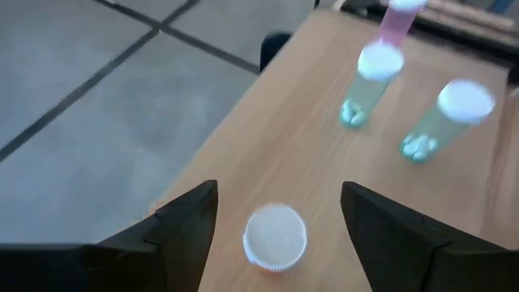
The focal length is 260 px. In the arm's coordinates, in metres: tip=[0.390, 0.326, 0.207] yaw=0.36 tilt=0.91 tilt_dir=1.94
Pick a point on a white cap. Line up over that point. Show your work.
White cap: pixel (276, 238)
Where the gripper would land: (284, 199)
Error right in the image: about -0.004 m
Error up in the image: about -0.017 m
Image right, in the arm's axes = (cos(yaw), sin(yaw)) = (cos(0.36), sin(0.36)) = (0.936, 0.352)
Image up, in the arm's axes = (-sin(yaw), cos(yaw)) = (-0.352, 0.936)
Move = error right * image right + error up * image up = -0.004 * (0.936, 0.352) + (-0.017) * (-0.352, 0.936) = (0.002, -0.017) m
New position = tip + move = (0.390, 0.326) + (0.002, -0.017) = (0.392, 0.309) m
Distance to move = sqrt(0.002^2 + (-0.017)^2) = 0.017 m
Lined up already (within 0.02 m)? 0.017 < 0.02, so yes
